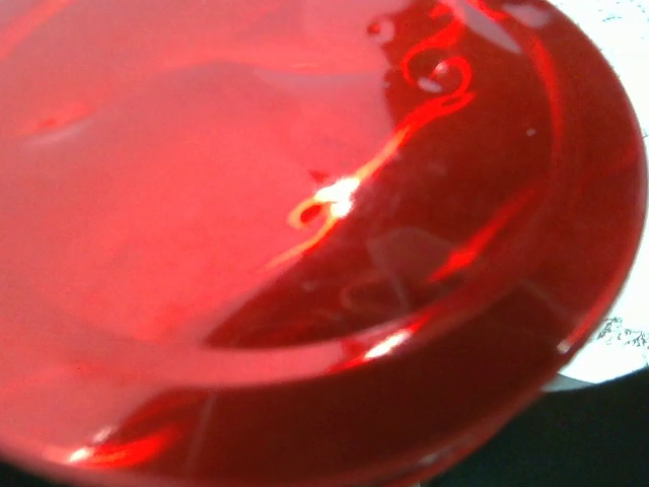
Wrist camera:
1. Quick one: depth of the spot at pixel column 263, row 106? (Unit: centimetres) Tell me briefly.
20.2 centimeters from the camera.
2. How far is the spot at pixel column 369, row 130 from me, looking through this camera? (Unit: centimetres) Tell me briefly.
The camera is 19.7 centimeters from the spot at pixel column 369, row 130.
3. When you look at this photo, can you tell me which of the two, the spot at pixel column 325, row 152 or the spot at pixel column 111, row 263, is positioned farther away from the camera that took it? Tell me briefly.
The spot at pixel column 325, row 152.
